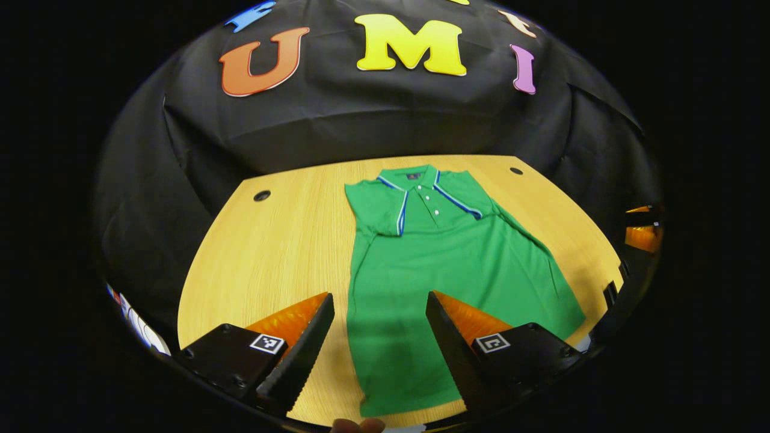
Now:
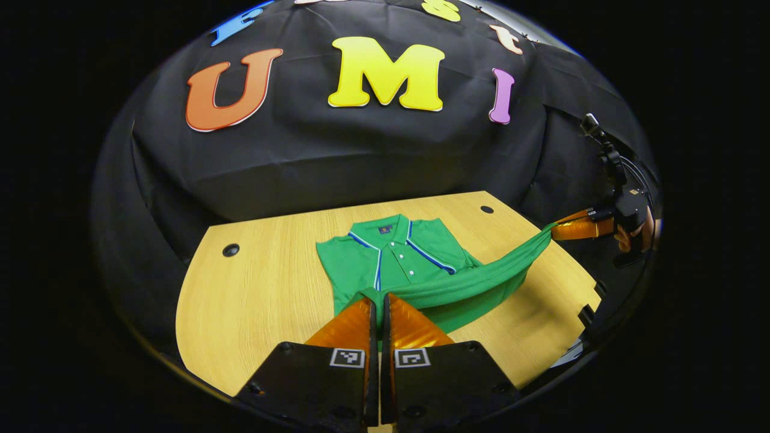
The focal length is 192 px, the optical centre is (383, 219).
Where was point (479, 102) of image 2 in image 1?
[502, 71]
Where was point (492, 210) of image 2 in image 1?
[521, 172]
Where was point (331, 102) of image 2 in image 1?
[359, 66]
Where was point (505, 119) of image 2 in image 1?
[530, 89]
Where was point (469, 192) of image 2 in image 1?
[499, 155]
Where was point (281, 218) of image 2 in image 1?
[314, 169]
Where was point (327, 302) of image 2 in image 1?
[349, 235]
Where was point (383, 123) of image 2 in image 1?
[411, 83]
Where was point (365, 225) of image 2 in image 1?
[394, 172]
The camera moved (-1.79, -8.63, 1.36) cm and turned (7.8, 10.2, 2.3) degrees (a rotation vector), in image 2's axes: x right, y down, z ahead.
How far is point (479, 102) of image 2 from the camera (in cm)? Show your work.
Same point in image 1: (502, 71)
Lens distortion: too large to triangulate
Depth by eye: about 48.6 cm
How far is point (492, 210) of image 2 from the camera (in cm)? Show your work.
Same point in image 1: (521, 172)
Lens distortion: too large to triangulate
Depth by eye: about 61.5 cm
